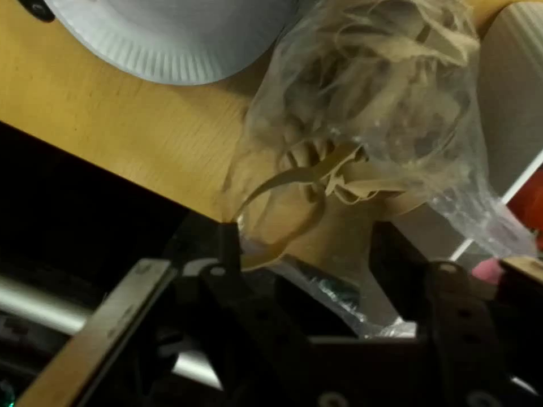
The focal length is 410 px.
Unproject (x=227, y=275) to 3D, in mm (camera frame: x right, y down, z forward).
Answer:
(-12, 20, 116)

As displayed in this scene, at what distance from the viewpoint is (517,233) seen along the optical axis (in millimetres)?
193

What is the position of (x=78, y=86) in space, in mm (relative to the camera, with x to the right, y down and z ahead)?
(-208, -126, 431)

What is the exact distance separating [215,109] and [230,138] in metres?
0.040

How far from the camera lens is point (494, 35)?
32.8 cm

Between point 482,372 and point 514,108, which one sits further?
point 514,108

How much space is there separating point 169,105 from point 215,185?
0.400 ft

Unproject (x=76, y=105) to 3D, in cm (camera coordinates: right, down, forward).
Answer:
(-22.0, -11.0, 45.1)

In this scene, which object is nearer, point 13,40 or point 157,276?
point 157,276

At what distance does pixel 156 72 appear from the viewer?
0.393 m

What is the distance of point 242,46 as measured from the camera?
1.190 feet

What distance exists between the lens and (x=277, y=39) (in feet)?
1.180

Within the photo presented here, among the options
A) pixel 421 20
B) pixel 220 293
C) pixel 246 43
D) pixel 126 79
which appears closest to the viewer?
pixel 220 293

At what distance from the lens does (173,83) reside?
0.397 metres

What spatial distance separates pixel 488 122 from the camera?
29.5cm

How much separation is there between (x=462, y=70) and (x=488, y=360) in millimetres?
169

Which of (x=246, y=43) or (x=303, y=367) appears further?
(x=246, y=43)

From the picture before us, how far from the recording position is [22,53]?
0.406 metres

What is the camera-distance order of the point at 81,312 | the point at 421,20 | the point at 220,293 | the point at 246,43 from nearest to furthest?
the point at 220,293 → the point at 421,20 → the point at 246,43 → the point at 81,312

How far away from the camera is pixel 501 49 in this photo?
310 mm

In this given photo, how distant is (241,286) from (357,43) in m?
0.143

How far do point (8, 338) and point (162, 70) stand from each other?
0.510 meters

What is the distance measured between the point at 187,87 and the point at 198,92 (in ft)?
0.039
